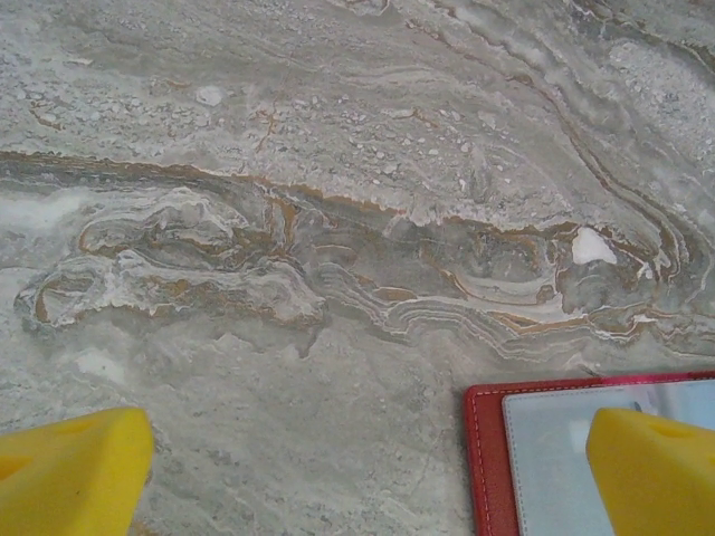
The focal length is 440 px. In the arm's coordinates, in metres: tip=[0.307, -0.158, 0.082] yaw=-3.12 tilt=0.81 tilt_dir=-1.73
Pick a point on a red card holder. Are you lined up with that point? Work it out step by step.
Red card holder: pixel (487, 446)
Where the gripper would land, going straight down: (334, 431)
Error right in the image ≈ 0.054 m
Error up in the image ≈ -0.005 m
Image right, in the arm's axes = (cos(yaw), sin(yaw)) = (cos(-3.12), sin(-3.12)) = (-1.000, -0.022)
Image up, in the arm's axes = (-sin(yaw), cos(yaw)) = (0.022, -1.000)
Move = error right × image right + error up × image up = 0.054 × (-1.000, -0.022) + (-0.005) × (0.022, -1.000) = (-0.054, 0.004) m
Target = tip + move = (0.307, -0.158) + (-0.054, 0.004) = (0.253, -0.154) m
Distance to move = √((-0.054)² + 0.004²) = 0.054 m
Lined up (within 0.02 m)? 0.054 ≥ 0.02, so no
